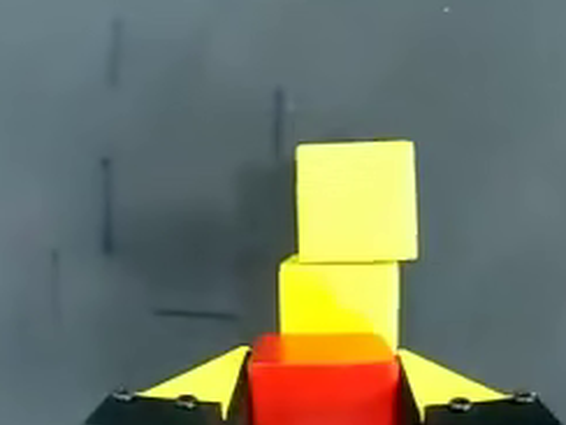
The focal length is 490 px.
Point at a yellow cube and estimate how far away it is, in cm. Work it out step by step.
Position in the image: (358, 184)
Edges: (357, 142), (357, 261)
Size in pixels = 261 − 142 = 119 px
Real size ≈ 3.0 cm
Depth = focal length × real size ÷ size in pixels = 490 × 3.0 ÷ 119 = 12.4 cm
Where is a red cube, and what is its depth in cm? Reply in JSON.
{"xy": [323, 414], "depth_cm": 9.6}
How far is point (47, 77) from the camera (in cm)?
22.5
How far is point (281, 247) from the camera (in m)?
0.211
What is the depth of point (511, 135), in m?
0.209
